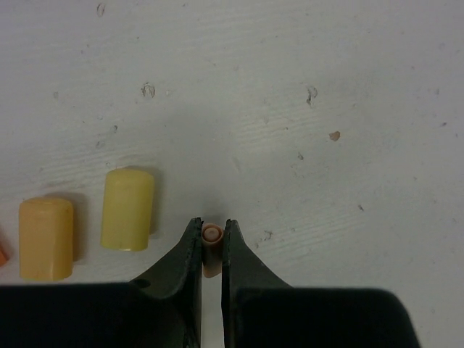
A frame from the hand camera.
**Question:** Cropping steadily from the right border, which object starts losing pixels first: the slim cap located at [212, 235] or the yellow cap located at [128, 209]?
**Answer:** the slim cap

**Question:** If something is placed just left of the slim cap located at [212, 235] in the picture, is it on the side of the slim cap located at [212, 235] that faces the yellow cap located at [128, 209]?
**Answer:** yes

